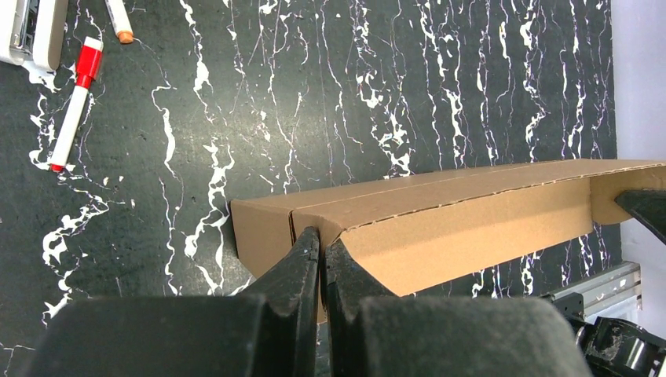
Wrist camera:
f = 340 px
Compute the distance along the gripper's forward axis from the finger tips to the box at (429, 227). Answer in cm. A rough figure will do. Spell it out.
three centimetres

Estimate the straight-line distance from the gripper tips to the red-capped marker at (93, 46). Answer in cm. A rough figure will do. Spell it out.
twenty-six centimetres

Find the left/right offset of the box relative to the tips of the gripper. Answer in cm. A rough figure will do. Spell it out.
right: six centimetres

